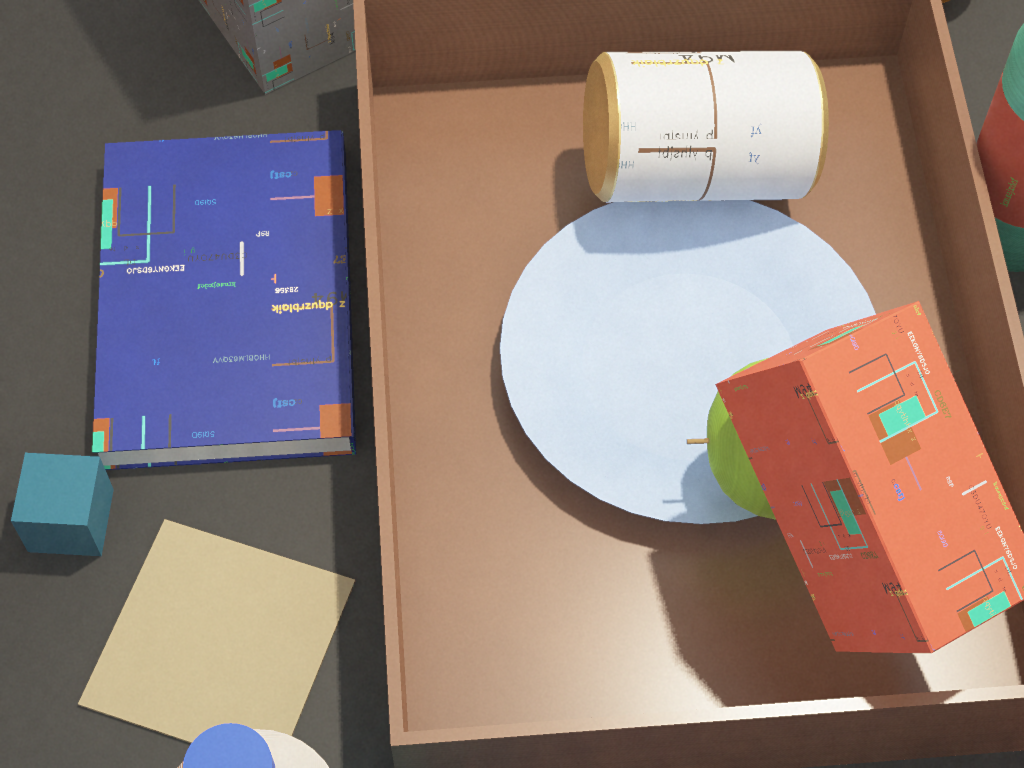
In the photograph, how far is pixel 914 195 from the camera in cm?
99.0

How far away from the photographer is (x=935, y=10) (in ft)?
3.14

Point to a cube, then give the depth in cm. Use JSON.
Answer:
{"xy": [62, 504], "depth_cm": 86.6}

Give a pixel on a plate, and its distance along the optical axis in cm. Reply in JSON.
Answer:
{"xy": [660, 339], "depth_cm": 94.2}

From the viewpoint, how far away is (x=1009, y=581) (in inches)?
29.73

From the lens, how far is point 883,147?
1005mm

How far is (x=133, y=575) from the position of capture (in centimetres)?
88.7

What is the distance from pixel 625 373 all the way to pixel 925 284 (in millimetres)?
165

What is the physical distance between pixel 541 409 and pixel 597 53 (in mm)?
219

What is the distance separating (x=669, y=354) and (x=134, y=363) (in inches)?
10.41

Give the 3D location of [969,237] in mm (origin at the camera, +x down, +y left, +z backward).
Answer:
(-72, -224, -921)

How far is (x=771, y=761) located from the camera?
0.83m

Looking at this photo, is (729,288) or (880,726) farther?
(729,288)

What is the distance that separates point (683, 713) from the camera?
77.7 cm

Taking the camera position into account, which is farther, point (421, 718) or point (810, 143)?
point (810, 143)

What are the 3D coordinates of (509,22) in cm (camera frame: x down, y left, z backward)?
(-19.0, 0.1, -98.4)

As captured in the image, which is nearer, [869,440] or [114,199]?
[869,440]

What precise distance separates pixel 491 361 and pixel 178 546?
0.18 m

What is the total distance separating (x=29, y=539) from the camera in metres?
0.88
